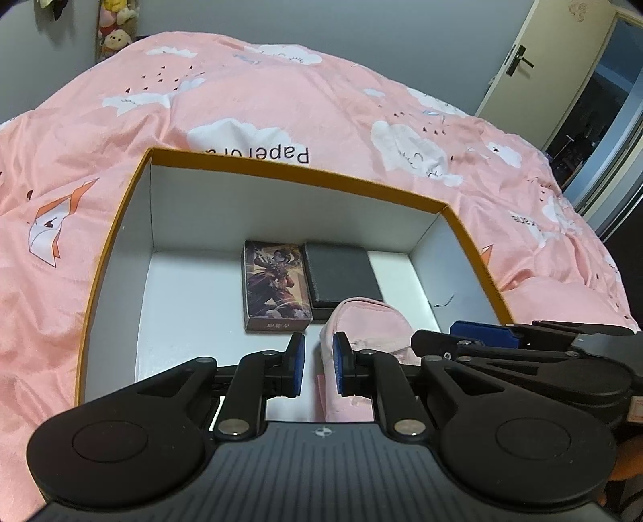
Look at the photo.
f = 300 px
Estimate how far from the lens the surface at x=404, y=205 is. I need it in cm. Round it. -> 29 centimetres.
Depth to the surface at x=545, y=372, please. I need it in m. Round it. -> 0.09 metres.
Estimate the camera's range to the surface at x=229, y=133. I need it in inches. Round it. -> 14 inches.
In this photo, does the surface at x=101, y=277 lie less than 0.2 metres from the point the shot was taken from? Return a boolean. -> True
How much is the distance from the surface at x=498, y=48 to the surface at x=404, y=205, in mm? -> 2061 millimetres.
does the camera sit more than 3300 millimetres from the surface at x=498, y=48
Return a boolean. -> False
